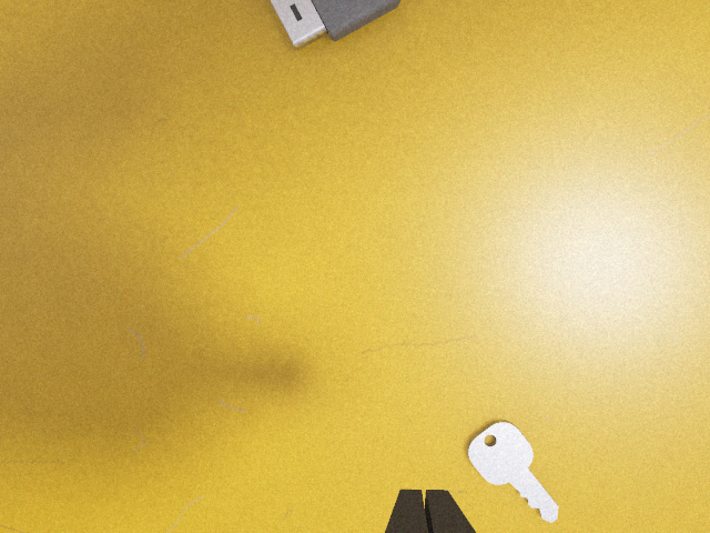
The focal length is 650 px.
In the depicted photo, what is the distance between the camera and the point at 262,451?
21.0cm

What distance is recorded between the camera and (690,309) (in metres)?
0.199

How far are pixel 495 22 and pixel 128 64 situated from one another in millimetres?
112

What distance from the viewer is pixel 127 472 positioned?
0.697 feet

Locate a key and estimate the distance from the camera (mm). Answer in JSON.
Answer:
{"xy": [510, 464], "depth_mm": 204}

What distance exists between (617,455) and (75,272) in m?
0.181

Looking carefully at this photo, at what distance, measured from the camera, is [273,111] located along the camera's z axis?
0.199 metres

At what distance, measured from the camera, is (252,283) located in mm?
205

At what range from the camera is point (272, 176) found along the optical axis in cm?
20.1

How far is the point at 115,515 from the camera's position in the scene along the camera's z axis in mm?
214

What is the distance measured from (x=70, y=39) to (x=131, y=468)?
0.135 metres

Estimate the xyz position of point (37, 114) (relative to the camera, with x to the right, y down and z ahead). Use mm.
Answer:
(-97, -46, 203)

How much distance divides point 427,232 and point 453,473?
78 millimetres

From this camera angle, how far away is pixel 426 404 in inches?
8.11

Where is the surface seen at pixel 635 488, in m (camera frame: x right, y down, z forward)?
(0.091, 0.072, 0.206)
